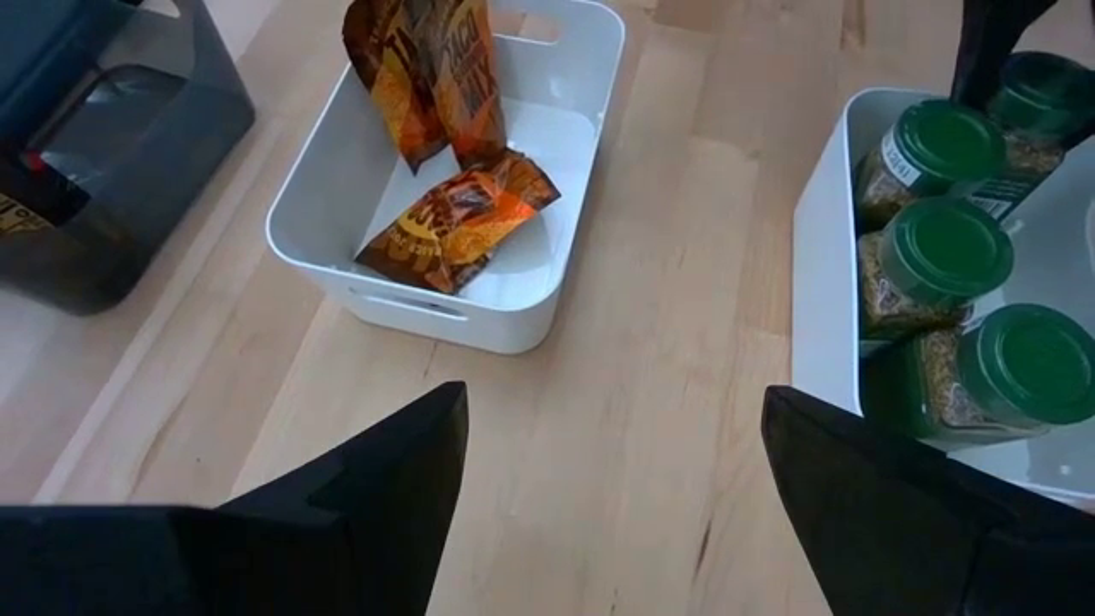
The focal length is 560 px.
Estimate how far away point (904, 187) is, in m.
0.242
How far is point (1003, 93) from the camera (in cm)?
24.5
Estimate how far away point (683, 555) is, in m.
0.272
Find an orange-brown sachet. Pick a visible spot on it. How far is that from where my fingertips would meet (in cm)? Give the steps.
Where the fingertips would meet: at (604, 411), depth ≈ 11.0 cm
Orange-brown sachet: at (432, 250), depth ≈ 30.6 cm
Ahead = object depth − fingertip depth = 30.6 − 11.0 = 19.6 cm
Right of the fingertips ≈ -7.7 cm
Down from the fingertips ≈ -5.4 cm
Straight-line distance = √(ahead² + right² + down²) = √(19.6² + (-7.7)² + (-5.4)²) = 21.7 cm
